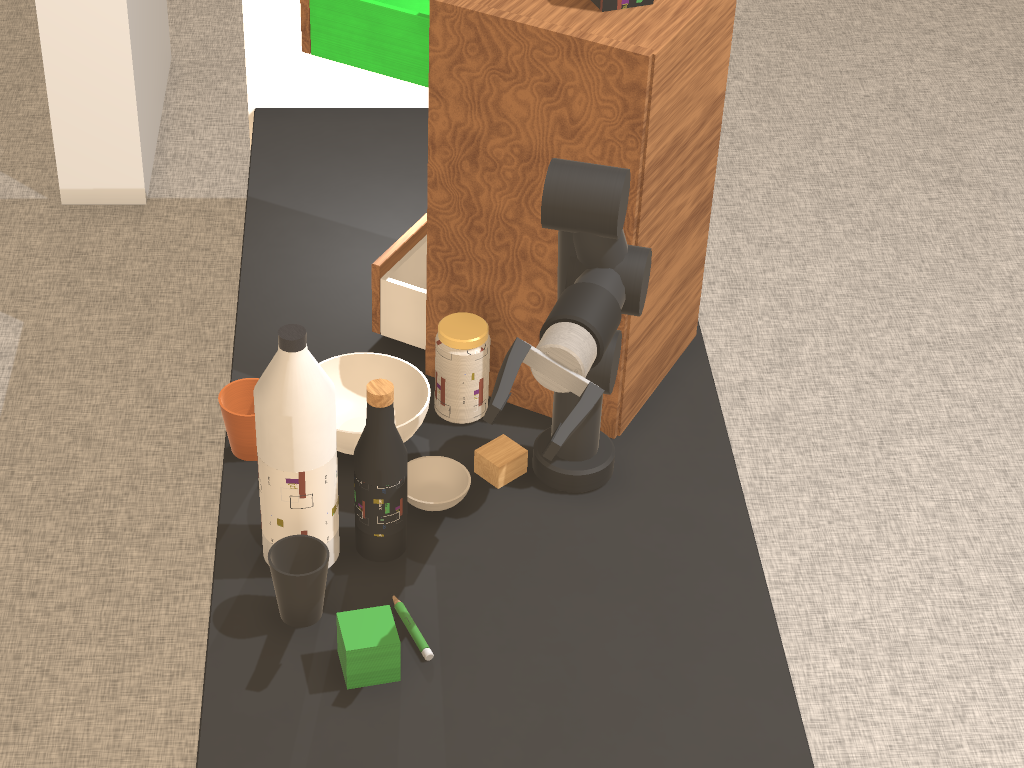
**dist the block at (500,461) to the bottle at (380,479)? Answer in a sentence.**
It comes to 0.22 meters.

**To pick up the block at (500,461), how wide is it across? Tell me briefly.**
About 0.06 meters, judging by the image.

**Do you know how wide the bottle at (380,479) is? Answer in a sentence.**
My estimate is 0.06 meters.

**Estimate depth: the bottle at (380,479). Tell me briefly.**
About 2.03 meters from the camera.

